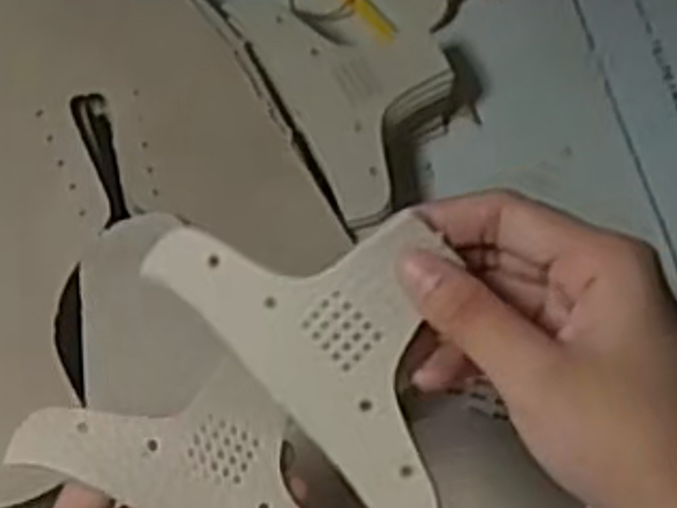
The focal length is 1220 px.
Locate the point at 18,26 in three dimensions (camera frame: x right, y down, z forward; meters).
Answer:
(-0.148, -0.105, 0.559)

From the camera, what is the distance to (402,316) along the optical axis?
0.371 m

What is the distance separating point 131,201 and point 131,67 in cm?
7.1

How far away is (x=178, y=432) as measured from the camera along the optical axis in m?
0.409

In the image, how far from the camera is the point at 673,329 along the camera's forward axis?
1.142 feet

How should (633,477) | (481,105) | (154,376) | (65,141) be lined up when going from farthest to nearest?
1. (481,105)
2. (65,141)
3. (154,376)
4. (633,477)

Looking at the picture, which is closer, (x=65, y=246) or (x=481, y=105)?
(x=65, y=246)

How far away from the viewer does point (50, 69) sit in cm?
55.2

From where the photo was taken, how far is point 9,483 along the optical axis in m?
0.480

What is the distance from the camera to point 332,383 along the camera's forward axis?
14.85 inches

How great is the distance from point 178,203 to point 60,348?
8.1 centimetres

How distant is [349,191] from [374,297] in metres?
0.178

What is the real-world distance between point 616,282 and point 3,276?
10.54 inches

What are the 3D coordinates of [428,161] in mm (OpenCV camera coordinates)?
(44, -45, 601)

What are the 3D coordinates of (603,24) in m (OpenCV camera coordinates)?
(0.135, -0.117, 0.636)

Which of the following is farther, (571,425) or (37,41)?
(37,41)

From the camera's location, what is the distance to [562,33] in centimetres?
63.3

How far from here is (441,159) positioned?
1.973 ft

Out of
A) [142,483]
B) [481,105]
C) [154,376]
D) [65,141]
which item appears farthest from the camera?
[481,105]

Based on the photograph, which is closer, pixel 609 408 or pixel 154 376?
pixel 609 408

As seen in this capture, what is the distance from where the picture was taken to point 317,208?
0.526m

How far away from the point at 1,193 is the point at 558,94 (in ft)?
0.909

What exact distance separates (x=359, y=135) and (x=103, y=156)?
4.54 inches
